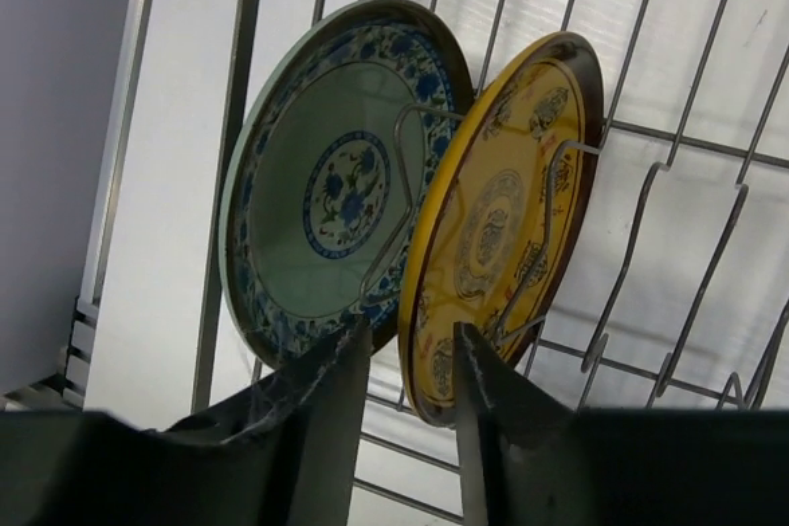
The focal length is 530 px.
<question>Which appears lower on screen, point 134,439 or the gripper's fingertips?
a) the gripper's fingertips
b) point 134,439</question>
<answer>b) point 134,439</answer>
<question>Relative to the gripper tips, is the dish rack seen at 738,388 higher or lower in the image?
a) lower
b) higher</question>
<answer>a) lower</answer>
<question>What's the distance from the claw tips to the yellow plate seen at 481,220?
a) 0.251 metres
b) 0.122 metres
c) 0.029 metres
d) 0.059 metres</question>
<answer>d) 0.059 metres</answer>
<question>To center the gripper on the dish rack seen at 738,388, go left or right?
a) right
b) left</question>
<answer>a) right</answer>
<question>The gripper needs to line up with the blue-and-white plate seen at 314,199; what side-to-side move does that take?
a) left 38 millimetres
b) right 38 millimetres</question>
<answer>a) left 38 millimetres</answer>
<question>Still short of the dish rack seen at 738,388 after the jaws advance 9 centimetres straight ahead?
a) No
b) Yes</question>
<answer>a) No</answer>
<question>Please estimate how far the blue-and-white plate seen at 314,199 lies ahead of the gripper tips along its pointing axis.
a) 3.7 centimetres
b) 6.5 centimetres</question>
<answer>b) 6.5 centimetres</answer>
